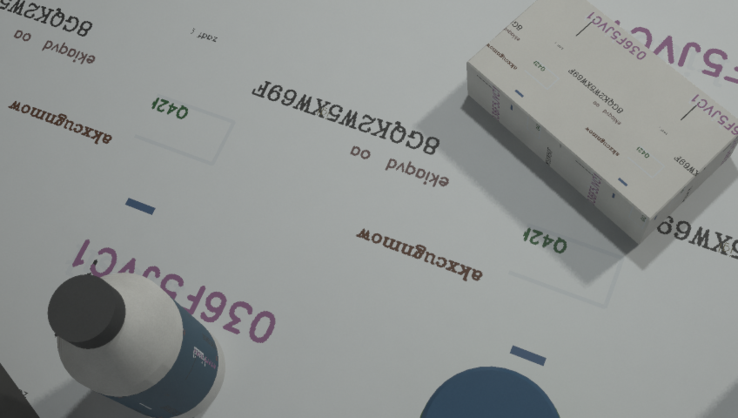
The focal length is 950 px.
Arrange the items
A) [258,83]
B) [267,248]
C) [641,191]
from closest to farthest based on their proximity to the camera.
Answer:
[641,191] → [267,248] → [258,83]

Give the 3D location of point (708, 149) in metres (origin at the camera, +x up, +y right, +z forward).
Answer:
(0.031, 0.178, 0.501)

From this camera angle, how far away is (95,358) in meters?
0.423

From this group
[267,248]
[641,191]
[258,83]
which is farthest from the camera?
[258,83]

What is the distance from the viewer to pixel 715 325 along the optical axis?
50.7 cm

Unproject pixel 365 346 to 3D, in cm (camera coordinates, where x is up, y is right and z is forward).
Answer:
(-7.5, -0.2, 52.5)

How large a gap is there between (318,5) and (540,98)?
167 mm

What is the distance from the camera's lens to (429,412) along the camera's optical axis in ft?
1.295

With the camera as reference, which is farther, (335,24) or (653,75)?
(335,24)

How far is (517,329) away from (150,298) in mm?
199

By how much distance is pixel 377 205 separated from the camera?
1.818ft

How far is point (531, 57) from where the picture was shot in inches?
20.98

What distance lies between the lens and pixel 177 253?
0.558 meters

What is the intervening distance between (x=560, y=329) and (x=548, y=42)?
0.160 metres

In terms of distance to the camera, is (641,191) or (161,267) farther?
(161,267)

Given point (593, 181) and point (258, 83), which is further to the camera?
point (258, 83)

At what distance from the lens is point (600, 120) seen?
0.514 meters

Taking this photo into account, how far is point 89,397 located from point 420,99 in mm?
257

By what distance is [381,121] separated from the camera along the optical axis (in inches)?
22.58

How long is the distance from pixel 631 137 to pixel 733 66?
0.100 metres

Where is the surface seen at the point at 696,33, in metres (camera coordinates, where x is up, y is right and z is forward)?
(0.105, 0.196, 0.570)

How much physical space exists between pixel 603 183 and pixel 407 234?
4.46 inches

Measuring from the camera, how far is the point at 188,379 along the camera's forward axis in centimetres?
47.6
